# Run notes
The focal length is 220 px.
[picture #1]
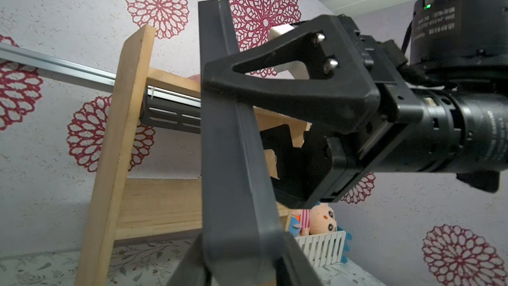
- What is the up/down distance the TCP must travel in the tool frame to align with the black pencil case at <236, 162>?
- up 3.6 cm
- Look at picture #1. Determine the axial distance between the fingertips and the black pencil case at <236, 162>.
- approx. 0.7 cm
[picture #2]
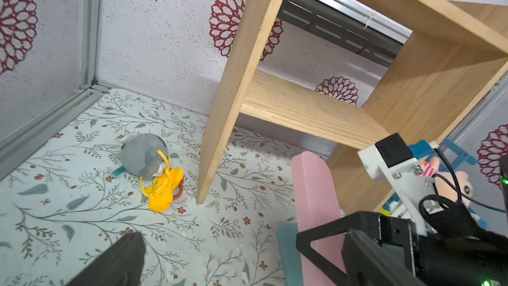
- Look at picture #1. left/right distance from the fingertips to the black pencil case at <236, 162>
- left 0.5 cm
